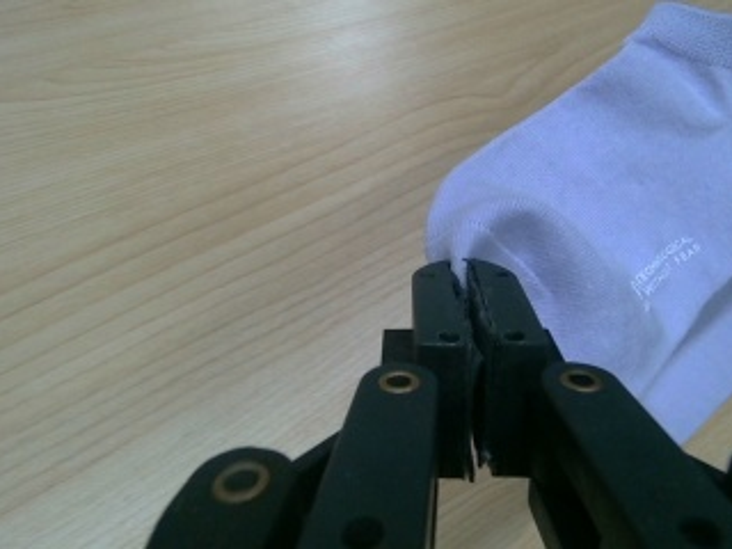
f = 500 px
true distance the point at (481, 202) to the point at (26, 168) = 198 mm
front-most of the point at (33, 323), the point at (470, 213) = the point at (470, 213)
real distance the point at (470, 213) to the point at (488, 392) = 43 mm
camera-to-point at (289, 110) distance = 242 mm
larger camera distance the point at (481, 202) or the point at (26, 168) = the point at (26, 168)
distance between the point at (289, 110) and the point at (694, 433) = 220 mm
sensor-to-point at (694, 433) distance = 173 mm
